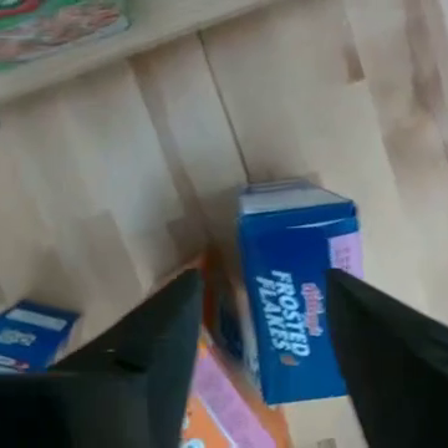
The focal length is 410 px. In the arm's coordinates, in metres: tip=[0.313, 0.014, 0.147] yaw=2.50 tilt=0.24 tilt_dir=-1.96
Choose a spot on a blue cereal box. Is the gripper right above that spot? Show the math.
Blue cereal box: at (299, 219)
Where the gripper would land: (270, 266)
Offset right in the image: about 0.009 m
Offset up in the image: about 0.016 m
Image right, in the arm's axes = (cos(yaw), sin(yaw)) = (cos(2.50), sin(2.50)) = (-0.801, 0.598)
Image up, in the arm's axes = (-sin(yaw), cos(yaw)) = (-0.598, -0.801)
Move = offset right * image right + offset up * image up = 0.009 * (-0.801, 0.598) + 0.016 * (-0.598, -0.801) = (-0.017, -0.007) m
Target = tip + move = (0.313, 0.014) + (-0.017, -0.007) = (0.296, 0.007) m
Distance to move = sqrt((-0.017)^2 + (-0.007)^2) = 0.018 m
Lined up (within 0.02 m)? 0.018 < 0.02, so yes
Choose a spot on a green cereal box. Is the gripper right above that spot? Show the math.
Green cereal box: at (0, 32)
Where the gripper would land: (270, 266)
Offset right in the image: about -0.105 m
Offset up in the image: about 0.084 m
Image right, in the arm's axes = (cos(yaw), sin(yaw)) = (cos(2.50), sin(2.50)) = (-0.801, 0.598)
Image up, in the arm's axes = (-sin(yaw), cos(yaw)) = (-0.598, -0.801)
Move = offset right * image right + offset up * image up = -0.105 * (-0.801, 0.598) + 0.084 * (-0.598, -0.801) = (0.034, -0.130) m
Target = tip + move = (0.313, 0.014) + (0.034, -0.130) = (0.347, -0.116) m
Distance to move = sqrt(0.034^2 + (-0.130)^2) = 0.134 m
Lined up (within 0.02 m)? 0.134 >= 0.02, so no
